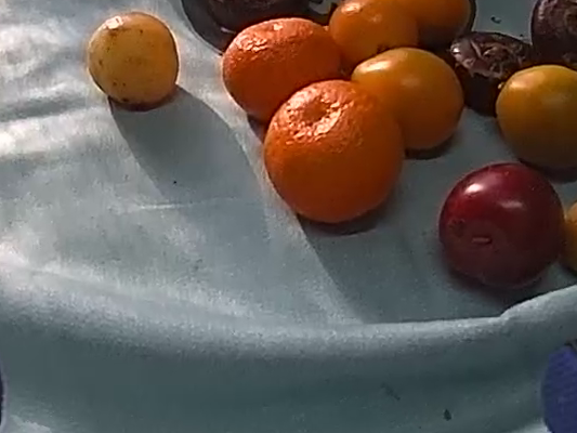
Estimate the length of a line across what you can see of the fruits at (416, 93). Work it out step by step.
Physical span ~ 4.1 cm
Edges: (383, 50), (451, 139)
Span in pixels = sqrt((451 - 383)**2 + (139 - 50)**2) = 112 px
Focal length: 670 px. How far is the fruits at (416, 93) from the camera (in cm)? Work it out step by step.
Distance from the camera = focal length * physical span / span in pixels = 670 * 4.1 / 112 = 24.5 cm
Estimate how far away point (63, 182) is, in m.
0.24
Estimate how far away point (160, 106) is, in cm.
26.9
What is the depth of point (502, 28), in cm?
30.1
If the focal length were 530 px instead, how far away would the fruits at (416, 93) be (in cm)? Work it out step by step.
Distance from the camera = focal length * physical span / span in pixels = 530 * 4.1 / 112 = 19.4 cm
